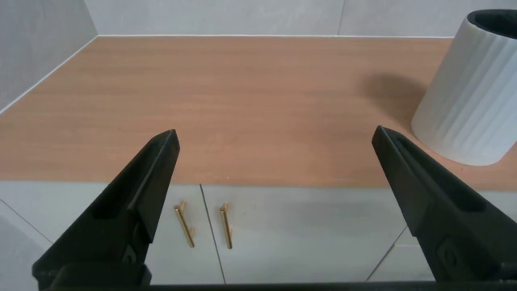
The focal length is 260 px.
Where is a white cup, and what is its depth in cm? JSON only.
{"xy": [477, 89], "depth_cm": 33.9}
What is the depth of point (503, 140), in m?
0.37
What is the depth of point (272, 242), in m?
0.55
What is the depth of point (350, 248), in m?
0.58
